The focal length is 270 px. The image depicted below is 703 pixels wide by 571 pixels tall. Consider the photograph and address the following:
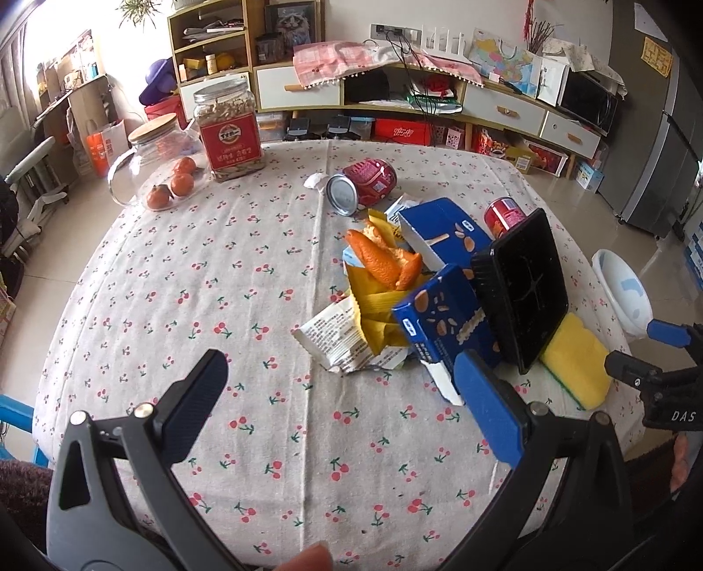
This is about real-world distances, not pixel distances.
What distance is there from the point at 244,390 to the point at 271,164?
13.70 inches

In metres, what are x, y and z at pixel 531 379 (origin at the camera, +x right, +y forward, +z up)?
(0.174, 0.187, -0.094)

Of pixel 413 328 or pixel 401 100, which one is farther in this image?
pixel 401 100

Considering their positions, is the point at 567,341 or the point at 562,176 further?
the point at 562,176

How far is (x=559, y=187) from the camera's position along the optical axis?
1058mm

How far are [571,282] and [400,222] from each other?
253 mm

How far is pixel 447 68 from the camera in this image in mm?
838

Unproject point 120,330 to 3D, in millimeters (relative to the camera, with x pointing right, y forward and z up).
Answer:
(-233, 213, -57)

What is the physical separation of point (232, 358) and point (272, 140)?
1.230m

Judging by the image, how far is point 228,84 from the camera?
29.1cm

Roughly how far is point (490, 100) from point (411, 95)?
0.373m

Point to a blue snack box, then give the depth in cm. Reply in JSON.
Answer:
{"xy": [443, 325], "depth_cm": 17.1}

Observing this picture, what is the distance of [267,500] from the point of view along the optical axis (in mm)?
133

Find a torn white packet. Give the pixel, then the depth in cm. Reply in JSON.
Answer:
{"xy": [338, 340], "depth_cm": 19.9}

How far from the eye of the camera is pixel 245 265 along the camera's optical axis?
268 mm

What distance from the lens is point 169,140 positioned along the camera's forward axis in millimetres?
294

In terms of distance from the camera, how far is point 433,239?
0.219 m

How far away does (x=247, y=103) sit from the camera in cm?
31.1
